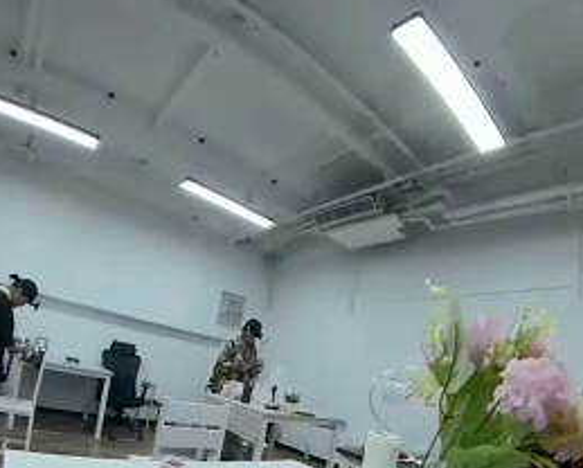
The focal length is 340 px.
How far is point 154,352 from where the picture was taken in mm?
4285

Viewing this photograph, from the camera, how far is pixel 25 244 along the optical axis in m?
3.491

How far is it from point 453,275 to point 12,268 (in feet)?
16.476

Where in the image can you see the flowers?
(491,403)

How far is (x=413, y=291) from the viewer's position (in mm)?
3737

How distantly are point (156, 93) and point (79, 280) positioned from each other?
2425mm

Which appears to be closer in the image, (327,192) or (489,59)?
(489,59)

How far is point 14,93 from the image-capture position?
300.3 cm

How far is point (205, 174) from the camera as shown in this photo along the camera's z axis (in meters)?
4.318

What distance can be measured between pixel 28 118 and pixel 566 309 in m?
5.034

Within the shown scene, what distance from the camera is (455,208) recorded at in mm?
3253

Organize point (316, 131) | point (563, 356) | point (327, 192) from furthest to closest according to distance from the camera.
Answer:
point (327, 192) > point (316, 131) > point (563, 356)

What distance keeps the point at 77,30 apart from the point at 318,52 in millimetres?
2011

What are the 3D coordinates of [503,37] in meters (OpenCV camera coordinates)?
(1.477, -1.465, 2.171)

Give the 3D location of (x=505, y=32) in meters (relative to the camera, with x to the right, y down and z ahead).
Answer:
(1.479, -1.486, 2.139)

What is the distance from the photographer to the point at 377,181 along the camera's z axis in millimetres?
4099

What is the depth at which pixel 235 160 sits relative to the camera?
162.58 inches
